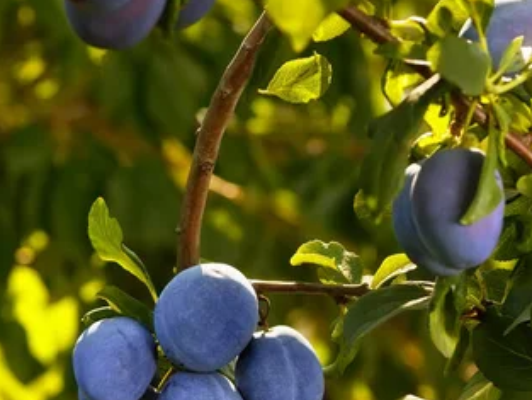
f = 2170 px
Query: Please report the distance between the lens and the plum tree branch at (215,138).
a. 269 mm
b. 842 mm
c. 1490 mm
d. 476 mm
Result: b. 842 mm
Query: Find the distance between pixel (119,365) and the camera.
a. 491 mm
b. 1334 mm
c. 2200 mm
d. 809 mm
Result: d. 809 mm
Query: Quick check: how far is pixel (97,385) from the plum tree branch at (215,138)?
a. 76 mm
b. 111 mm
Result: b. 111 mm
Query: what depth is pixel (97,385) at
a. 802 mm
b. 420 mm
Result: a. 802 mm
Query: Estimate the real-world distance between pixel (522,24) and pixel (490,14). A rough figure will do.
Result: 17 mm
